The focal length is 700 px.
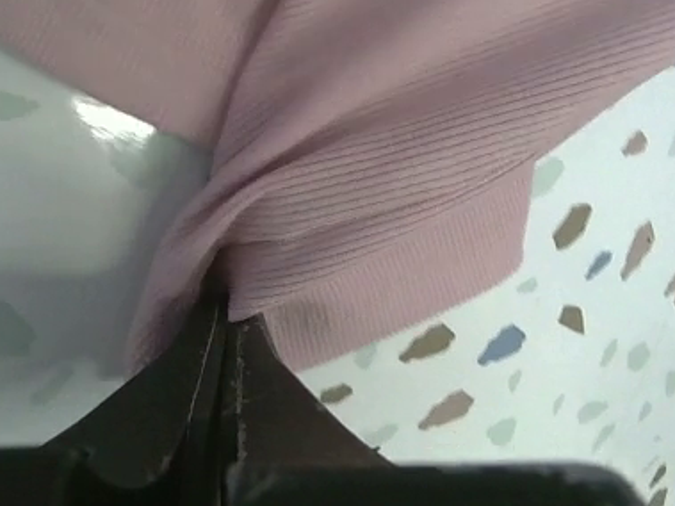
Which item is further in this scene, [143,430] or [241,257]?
[241,257]

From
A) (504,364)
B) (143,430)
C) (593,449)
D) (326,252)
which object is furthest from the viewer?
(593,449)

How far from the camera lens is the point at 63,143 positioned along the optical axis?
0.122m

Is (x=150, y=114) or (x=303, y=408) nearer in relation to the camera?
(x=303, y=408)

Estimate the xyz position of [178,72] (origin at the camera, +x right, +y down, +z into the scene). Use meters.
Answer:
(-0.030, -0.034, 0.128)

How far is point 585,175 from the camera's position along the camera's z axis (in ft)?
0.684

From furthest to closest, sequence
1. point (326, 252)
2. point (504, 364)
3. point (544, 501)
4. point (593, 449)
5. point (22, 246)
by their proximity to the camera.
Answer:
1. point (593, 449)
2. point (504, 364)
3. point (326, 252)
4. point (22, 246)
5. point (544, 501)

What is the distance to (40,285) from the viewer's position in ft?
0.433

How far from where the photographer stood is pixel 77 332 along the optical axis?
14.1 centimetres

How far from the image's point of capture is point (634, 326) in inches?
10.34

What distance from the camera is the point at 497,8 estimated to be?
156 mm

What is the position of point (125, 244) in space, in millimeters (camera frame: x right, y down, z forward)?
(-43, -2, 138)

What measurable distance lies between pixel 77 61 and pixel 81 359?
0.208ft

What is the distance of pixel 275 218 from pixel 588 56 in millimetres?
84

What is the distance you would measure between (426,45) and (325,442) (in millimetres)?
100

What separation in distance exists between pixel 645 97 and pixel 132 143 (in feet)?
0.503

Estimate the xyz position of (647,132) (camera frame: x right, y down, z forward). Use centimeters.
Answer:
(9.3, -3.7, 21.6)

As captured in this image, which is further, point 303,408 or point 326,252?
point 326,252

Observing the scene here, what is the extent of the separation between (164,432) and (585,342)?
199 millimetres

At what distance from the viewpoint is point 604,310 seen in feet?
0.809

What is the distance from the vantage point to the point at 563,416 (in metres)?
0.263

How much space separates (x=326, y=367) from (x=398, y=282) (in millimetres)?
31

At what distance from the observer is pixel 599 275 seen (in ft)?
0.772
